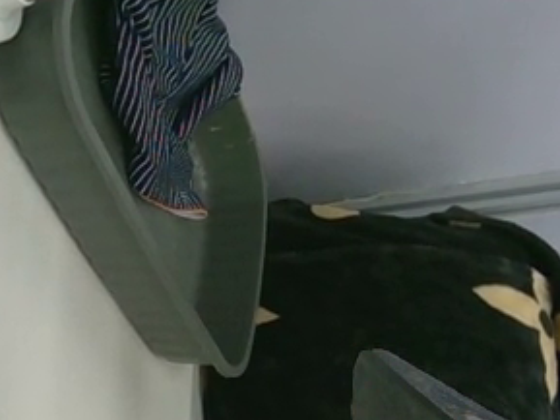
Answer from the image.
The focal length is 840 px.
Input: How much extra depth does point (x=231, y=51) have over point (x=134, y=359), in inches?
Output: 4.2 inches
Input: What distance separates point (x=254, y=266) from the camera, in inches?
Output: 29.5 inches
Input: Which of point (x=516, y=107) and the navy underwear at pixel (x=171, y=55) is at the greater distance from the camera?
Output: Point (x=516, y=107)
Input: Point (x=252, y=287) — depth, in inches?
Output: 28.8 inches
Input: distance camera point (x=458, y=167)
Measure in inches.
Output: 38.1 inches
Input: Depth reading at point (x=413, y=0), in inches?
Output: 29.2 inches
Input: What's the distance between the navy underwear at pixel (x=171, y=55) and point (x=413, y=0), in inches?
Output: 8.7 inches
